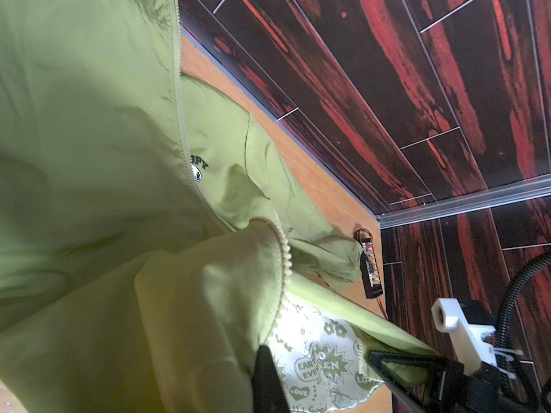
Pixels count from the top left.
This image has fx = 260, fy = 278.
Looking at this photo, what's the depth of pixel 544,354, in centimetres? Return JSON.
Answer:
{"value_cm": 57.4}
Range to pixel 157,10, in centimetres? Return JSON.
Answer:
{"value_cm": 30.8}
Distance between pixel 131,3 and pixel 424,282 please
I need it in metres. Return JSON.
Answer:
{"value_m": 0.841}
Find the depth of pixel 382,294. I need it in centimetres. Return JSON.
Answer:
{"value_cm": 70.8}
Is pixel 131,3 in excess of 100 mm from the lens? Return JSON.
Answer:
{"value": true}
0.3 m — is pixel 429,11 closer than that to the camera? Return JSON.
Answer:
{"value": false}
